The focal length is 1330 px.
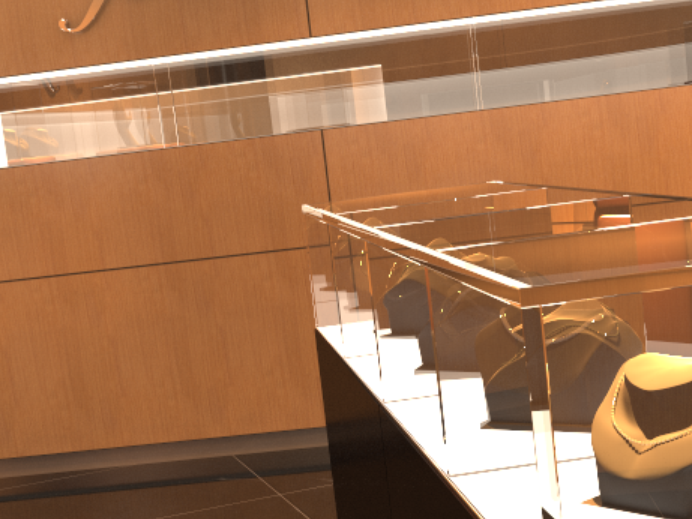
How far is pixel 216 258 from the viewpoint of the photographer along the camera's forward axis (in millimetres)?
6034

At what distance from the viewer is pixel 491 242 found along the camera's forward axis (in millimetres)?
2147

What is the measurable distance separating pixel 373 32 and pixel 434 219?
3248 millimetres

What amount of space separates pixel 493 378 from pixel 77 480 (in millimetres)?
4587

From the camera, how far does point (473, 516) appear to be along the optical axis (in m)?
1.95

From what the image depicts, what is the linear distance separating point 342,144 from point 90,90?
1.16 meters

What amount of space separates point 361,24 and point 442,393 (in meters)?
3.98

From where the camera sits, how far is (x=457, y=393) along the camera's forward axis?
6.53ft

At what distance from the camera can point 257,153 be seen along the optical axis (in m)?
5.97

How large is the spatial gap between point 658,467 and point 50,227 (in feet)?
15.7

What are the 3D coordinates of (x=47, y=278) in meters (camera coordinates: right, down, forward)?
(-1.37, 0.09, 6.08)

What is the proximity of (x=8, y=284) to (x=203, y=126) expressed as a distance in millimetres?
1165

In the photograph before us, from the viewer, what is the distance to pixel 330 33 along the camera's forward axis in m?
5.90

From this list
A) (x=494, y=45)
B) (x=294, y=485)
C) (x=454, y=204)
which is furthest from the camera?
(x=494, y=45)

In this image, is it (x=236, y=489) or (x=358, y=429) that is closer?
(x=358, y=429)

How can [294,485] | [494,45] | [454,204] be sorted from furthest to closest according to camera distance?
[494,45], [294,485], [454,204]

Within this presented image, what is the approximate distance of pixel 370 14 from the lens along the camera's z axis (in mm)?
5886

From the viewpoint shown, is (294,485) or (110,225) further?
(110,225)

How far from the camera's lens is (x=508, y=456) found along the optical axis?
67.3 inches

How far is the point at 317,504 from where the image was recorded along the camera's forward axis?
518cm

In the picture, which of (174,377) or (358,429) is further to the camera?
(174,377)

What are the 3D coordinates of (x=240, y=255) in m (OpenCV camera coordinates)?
(-0.48, -0.02, 6.03)

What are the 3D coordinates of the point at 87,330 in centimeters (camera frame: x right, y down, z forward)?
(-119, 33, 610)
